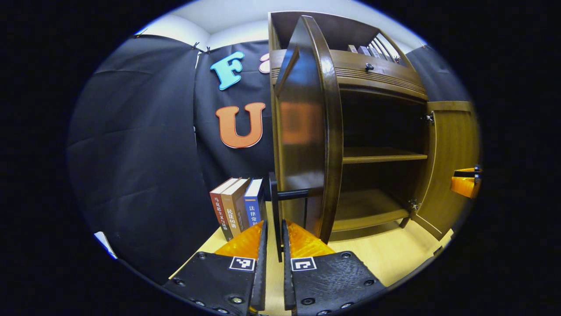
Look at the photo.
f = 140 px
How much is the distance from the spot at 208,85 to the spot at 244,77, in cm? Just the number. 23.7
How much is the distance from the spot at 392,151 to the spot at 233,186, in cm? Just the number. 57.9
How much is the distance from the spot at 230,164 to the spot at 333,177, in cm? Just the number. 77.0
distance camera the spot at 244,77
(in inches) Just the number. 26.6
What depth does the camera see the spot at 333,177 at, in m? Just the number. 0.113
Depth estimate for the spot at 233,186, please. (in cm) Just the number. 44.0
